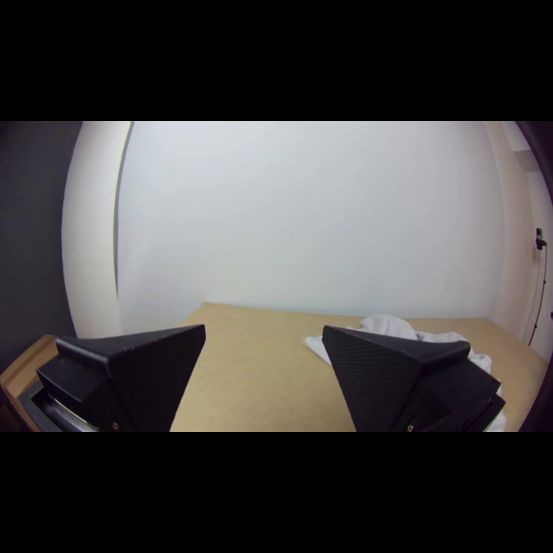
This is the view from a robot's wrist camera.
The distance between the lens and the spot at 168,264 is 588 millimeters.
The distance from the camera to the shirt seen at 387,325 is 365 millimeters.
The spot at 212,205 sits 538 millimeters from the camera.
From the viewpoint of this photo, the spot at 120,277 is 624 millimeters away.
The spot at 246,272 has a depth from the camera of 570 millimeters.
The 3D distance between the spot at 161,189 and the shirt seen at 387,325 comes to 742 millimeters.
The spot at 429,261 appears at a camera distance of 502 millimeters.
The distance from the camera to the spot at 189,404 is 207 millimeters.
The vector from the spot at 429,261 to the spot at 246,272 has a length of 619 millimeters.
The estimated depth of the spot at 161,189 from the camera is 542 millimeters.
